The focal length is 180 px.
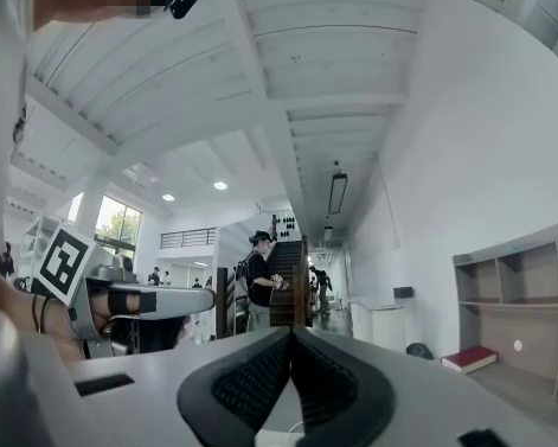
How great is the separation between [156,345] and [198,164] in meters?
3.649

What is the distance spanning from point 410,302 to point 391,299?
1.727ft

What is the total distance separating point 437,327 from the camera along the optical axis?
0.941 metres

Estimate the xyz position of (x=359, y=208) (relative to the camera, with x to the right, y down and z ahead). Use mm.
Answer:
(1691, -346, 3539)

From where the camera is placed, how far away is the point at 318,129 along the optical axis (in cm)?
198.1

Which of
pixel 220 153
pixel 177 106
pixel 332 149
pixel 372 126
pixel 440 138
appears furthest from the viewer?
pixel 220 153

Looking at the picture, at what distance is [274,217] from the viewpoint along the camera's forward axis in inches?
195.24

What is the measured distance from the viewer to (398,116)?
148.0cm

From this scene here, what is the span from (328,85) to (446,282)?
1901 mm

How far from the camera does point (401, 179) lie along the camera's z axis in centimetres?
164.5

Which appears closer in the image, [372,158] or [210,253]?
[372,158]

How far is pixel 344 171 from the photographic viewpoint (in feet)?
8.952

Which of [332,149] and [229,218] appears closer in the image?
[332,149]

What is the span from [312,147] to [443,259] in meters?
1.950

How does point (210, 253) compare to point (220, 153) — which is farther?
point (210, 253)

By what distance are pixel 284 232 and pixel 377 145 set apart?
3.204 m

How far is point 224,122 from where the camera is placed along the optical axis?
5.439 ft

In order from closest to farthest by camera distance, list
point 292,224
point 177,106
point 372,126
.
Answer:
point 177,106 < point 372,126 < point 292,224

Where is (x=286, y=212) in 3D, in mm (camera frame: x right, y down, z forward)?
(192, -295, 4886)

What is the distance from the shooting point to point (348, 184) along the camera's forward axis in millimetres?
3076

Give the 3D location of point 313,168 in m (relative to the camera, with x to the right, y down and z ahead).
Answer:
(0.522, -0.851, 2.689)

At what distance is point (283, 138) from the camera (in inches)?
74.20

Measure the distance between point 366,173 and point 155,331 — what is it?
3.208 m
